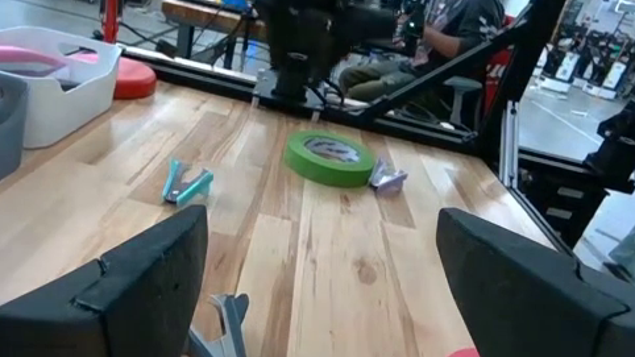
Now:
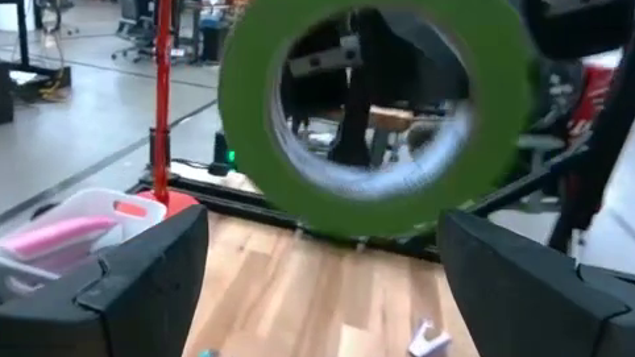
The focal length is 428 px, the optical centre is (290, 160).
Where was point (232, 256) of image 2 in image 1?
[188, 112]
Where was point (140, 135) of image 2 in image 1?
hidden
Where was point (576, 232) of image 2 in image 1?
[509, 102]
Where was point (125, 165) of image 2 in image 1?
hidden
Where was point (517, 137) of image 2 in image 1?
moved
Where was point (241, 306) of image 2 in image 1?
[204, 144]
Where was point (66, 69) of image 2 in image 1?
out of view
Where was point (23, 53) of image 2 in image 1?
out of view
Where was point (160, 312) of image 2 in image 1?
on the gripper
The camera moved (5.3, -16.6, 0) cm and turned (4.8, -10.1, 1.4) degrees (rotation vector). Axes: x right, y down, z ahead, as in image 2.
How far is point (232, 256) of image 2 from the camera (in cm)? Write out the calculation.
In image 1: (188, 112)
Lens distortion: small
Without the rotation = (188, 112) rotated by (-4.8, 10.1, -1.4) degrees = (265, 150)
Disparity in y = 150 − 256 = -106 px
Pixels from centre = 150 − 160 = -10 px
Depth = (focal length × move down − pixels from centre × move ahead) / disparity = (428 × (-16.6) − (-10) × 0) / (-106) = (-7104.8 − 0) / (-106) = -7104.8 / (-106) = 67.0 cm
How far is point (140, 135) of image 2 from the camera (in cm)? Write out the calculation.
In image 1: hidden, so can't triangulate
Estimated depth ≈ 348.7 cm
